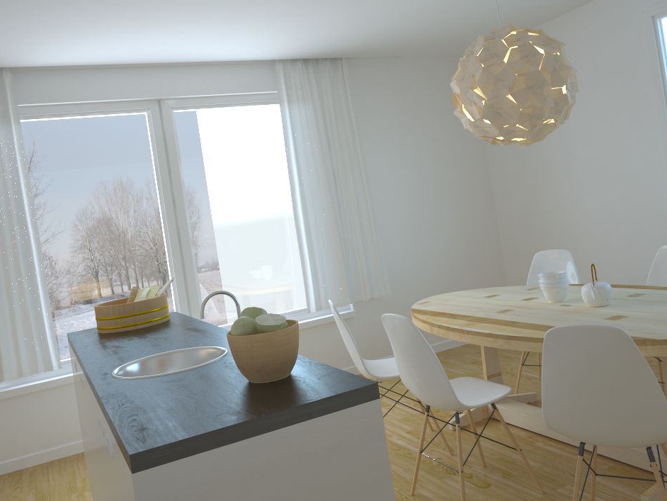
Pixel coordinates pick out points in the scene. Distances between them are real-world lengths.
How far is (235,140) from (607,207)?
302cm

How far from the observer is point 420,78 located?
5765 mm

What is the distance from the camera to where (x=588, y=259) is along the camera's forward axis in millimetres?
5219

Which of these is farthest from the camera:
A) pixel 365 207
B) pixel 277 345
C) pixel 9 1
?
pixel 365 207

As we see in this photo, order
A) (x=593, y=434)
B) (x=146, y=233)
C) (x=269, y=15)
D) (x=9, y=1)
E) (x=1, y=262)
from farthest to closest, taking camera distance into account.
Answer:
(x=146, y=233)
(x=1, y=262)
(x=269, y=15)
(x=9, y=1)
(x=593, y=434)

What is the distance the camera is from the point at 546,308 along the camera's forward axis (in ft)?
10.9

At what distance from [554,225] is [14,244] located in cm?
427

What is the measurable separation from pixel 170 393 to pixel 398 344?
1312 millimetres

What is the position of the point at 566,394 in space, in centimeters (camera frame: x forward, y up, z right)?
(220, -49, 80)

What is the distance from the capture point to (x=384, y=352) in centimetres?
555

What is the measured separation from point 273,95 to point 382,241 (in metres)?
1.58

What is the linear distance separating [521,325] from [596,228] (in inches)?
97.7

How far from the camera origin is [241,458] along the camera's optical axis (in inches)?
56.3

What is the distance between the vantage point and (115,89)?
4576 mm

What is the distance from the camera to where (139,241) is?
4739mm

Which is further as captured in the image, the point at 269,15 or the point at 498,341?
the point at 269,15

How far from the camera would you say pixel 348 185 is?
5.34 metres

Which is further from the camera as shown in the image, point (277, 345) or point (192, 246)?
point (192, 246)

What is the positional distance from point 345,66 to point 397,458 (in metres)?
3.29

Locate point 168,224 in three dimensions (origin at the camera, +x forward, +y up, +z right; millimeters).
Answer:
(4801, 197, -1266)

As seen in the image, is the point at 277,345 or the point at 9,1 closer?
the point at 277,345

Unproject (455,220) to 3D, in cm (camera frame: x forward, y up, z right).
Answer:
(591, 28, 115)

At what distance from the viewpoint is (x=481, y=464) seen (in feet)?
10.8
